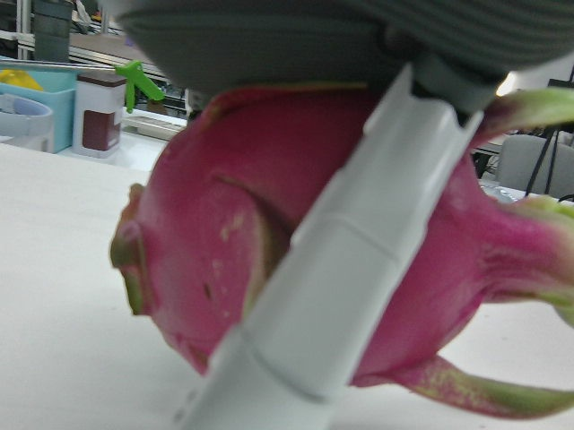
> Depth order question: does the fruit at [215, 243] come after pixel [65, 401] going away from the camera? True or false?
false
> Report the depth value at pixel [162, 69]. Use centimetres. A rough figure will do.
approx. 10 cm
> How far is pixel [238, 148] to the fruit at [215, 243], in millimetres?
approx. 23 mm
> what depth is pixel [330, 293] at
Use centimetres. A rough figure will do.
approx. 7 cm
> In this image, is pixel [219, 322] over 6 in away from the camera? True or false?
false
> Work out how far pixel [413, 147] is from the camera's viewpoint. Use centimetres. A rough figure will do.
approx. 7 cm
